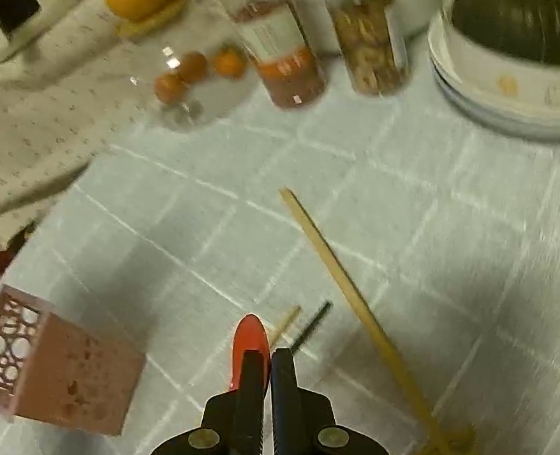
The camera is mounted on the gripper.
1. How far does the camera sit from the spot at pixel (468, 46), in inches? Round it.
9 in
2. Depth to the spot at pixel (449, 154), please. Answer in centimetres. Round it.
28 cm
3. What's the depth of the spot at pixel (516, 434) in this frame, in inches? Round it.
6 in
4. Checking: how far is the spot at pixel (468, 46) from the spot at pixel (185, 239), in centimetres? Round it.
27 cm
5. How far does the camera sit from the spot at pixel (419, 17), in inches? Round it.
13 in
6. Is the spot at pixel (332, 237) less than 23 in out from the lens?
yep
